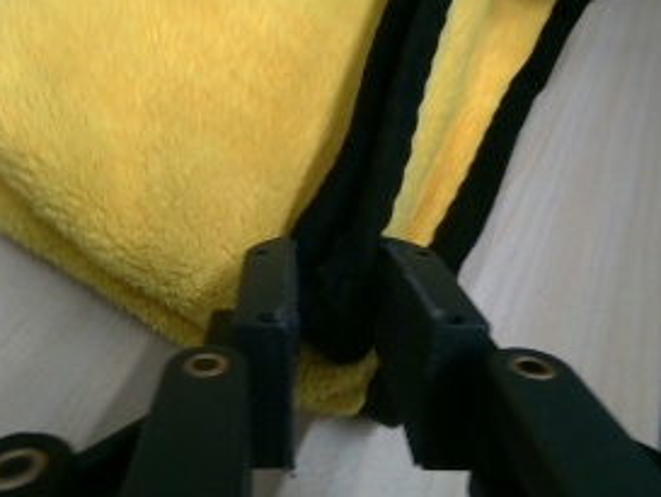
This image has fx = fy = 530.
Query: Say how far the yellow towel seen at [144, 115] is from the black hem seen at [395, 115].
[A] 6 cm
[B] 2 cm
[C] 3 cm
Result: A
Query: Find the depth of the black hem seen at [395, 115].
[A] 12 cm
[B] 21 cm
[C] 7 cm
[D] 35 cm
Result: A
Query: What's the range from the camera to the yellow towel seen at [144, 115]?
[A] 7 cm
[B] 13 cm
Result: B
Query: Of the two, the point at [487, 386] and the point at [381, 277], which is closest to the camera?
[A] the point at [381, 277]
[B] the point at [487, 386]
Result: B
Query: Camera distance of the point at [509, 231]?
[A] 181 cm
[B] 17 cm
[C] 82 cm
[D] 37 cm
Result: B
